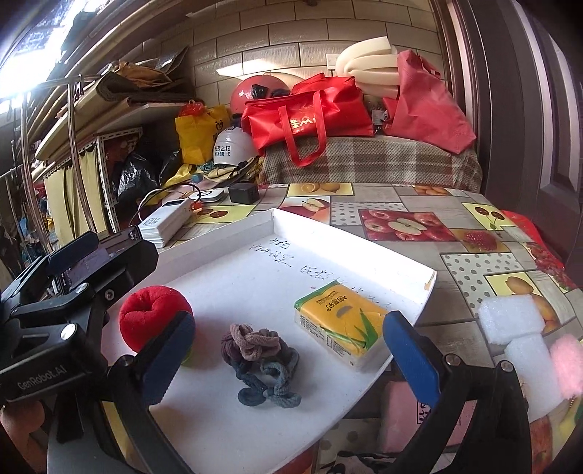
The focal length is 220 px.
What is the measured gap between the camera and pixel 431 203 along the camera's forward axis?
42.0 centimetres

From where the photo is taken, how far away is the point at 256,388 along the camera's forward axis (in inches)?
5.26

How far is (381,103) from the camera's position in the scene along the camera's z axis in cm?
65.6

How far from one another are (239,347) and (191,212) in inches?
15.67

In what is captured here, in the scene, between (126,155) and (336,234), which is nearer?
(336,234)

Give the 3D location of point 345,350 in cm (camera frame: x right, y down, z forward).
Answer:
(4.1, 7.3, 14.4)

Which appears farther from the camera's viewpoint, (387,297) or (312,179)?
(312,179)

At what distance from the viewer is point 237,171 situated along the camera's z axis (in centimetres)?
77.7

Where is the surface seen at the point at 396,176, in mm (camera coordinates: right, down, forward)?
(331, -218, 614)

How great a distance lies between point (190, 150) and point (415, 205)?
834 millimetres

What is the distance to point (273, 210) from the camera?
0.336 m

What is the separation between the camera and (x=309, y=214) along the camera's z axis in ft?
1.369

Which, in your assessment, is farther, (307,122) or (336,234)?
(307,122)

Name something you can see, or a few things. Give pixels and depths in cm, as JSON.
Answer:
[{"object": "fruit-print bench", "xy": [474, 219], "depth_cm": 34.4}, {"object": "white tray", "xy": [226, 244], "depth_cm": 30.5}]

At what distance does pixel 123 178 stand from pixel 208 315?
37.75 inches

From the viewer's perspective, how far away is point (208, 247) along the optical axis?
288 mm

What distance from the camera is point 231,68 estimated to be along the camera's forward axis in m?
0.812

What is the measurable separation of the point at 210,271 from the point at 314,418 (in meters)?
0.213
